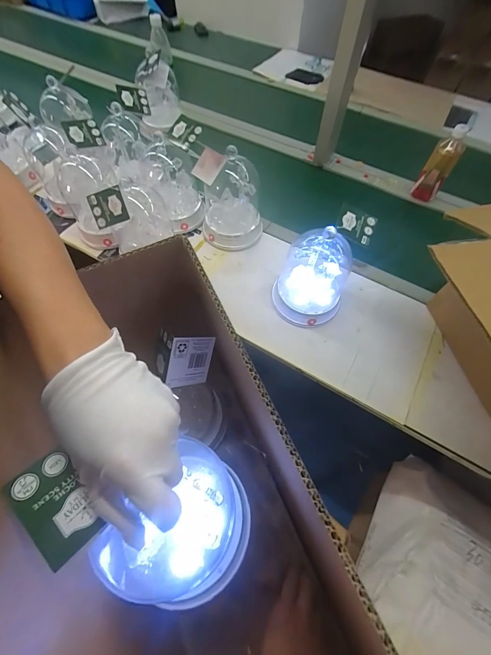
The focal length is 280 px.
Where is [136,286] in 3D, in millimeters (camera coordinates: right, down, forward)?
(-150, -57, 391)

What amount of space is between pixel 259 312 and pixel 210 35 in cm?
154.0

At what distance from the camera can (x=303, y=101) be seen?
1.142 meters

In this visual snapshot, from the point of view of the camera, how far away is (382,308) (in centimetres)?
65.6

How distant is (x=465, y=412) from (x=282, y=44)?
1.526m

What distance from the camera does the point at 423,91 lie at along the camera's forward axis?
1330 millimetres

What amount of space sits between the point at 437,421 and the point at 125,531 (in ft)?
1.849

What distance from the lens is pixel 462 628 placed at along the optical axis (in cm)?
59.7

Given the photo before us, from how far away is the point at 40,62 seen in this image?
1.226 metres

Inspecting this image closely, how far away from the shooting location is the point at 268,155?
97.2 centimetres

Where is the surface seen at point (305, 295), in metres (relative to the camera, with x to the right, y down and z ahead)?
(0.133, -0.070, 0.625)

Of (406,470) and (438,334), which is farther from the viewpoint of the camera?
(406,470)

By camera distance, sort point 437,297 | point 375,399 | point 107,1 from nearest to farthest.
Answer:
point 375,399, point 437,297, point 107,1

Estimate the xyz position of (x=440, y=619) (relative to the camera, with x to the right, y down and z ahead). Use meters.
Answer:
(0.412, 0.619, 0.602)

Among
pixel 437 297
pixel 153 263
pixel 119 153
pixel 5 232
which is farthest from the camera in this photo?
pixel 119 153

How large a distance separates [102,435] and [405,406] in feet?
1.816

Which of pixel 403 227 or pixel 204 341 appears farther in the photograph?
pixel 403 227

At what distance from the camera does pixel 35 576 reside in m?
0.207

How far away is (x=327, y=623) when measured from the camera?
13.98 inches

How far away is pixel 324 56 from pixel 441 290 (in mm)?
1351

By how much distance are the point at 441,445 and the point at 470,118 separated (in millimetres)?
1219

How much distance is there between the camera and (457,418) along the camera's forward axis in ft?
1.770
